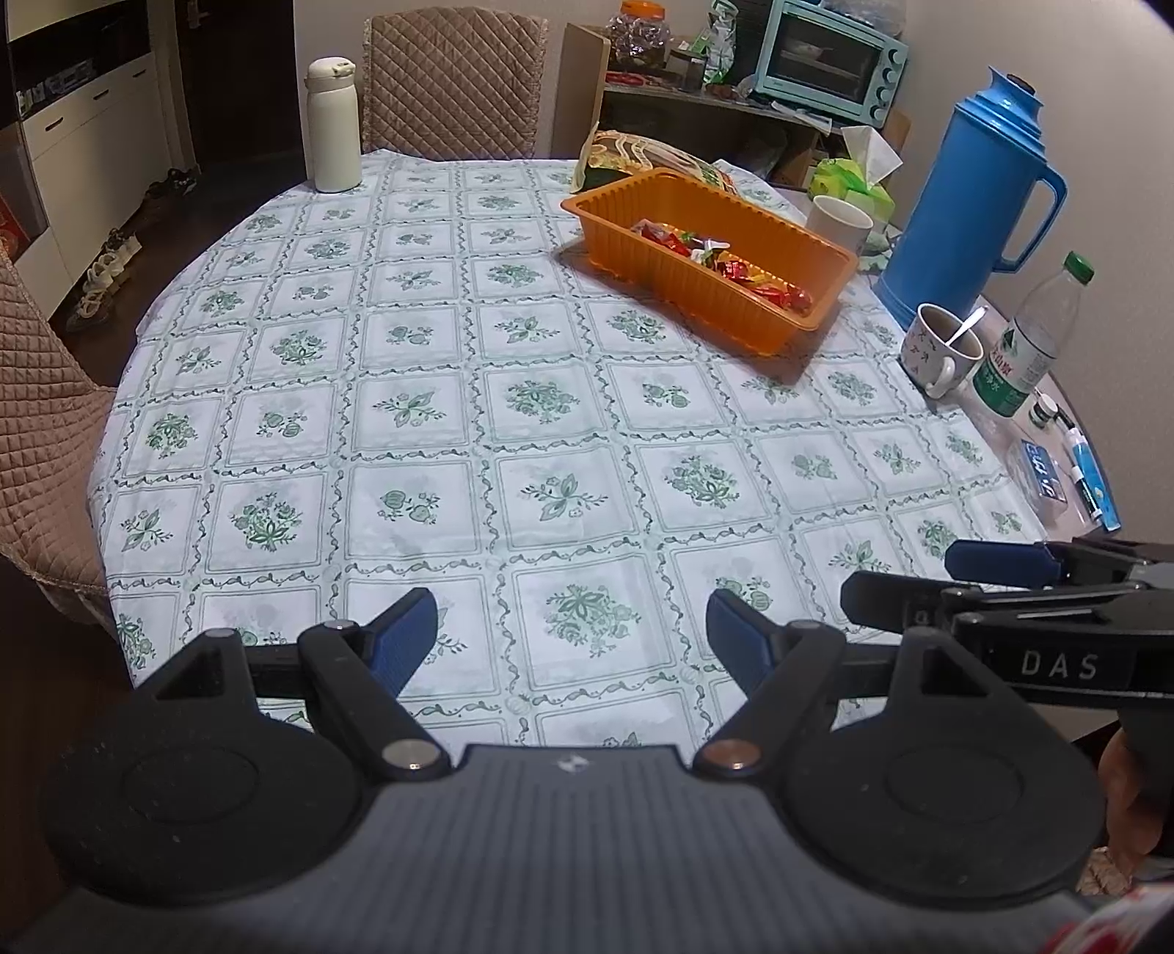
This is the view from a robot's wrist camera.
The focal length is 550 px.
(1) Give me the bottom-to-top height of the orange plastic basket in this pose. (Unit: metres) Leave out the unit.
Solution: 0.063
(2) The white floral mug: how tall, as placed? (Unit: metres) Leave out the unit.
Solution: 0.065
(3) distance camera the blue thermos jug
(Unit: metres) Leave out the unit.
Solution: 0.384
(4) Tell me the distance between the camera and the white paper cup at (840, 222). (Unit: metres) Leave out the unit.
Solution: 0.552
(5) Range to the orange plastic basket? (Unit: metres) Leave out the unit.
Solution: 0.566
